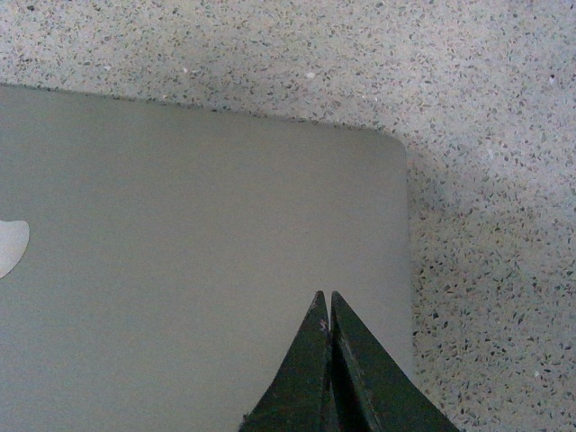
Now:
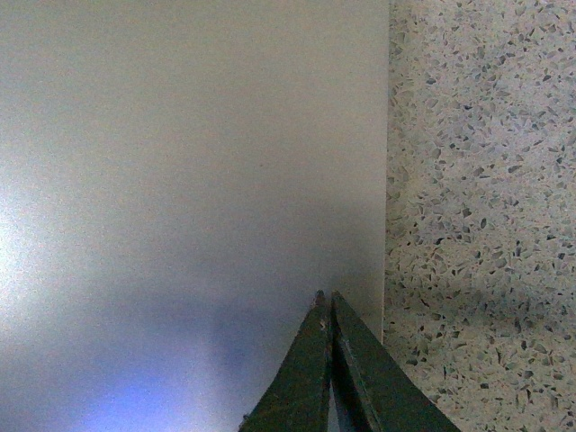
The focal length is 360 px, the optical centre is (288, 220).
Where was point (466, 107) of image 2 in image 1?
[443, 242]
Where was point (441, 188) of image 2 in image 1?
[421, 297]
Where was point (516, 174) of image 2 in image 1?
[471, 294]
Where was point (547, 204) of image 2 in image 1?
[488, 318]
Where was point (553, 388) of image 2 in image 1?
out of view
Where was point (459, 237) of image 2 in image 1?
[429, 333]
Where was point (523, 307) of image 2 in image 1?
[466, 387]
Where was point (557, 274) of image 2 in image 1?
[489, 367]
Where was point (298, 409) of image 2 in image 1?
on the gripper
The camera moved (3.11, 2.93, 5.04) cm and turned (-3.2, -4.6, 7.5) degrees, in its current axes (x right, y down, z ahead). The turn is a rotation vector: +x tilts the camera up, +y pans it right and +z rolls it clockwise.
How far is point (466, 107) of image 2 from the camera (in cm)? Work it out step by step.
In image 1: (443, 242)
Lens distortion: small
Corrected for the turn = (443, 242) rotated by (3.2, 4.6, -7.5) degrees = (479, 199)
Disparity in y = 199 - 107 = 92 px
Pixels from centre = 199 - 220 = -21 px
Depth = (focal length · move down - pixels from centre · move ahead) / disparity = (360 · 2.93 - (-21) · 5.04) / 92 = (1054.8 - (-105.84)) / 92 = 1160.64 / 92 = 12.6 cm
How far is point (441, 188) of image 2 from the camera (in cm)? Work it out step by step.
In image 1: (421, 297)
Lens distortion: small
Corrected for the turn = (421, 297) rotated by (3.2, 4.6, -7.5) degrees = (461, 258)
Disparity in y = 258 - 188 = 70 px
Pixels from centre = 258 - 220 = 38 px
Depth = (focal length · move down - pixels from centre · move ahead) / disparity = (360 · 2.93 - 38 · 5.04) / 70 = (1054.8 - 191.52) / 70 = 863.28 / 70 = 12.3 cm
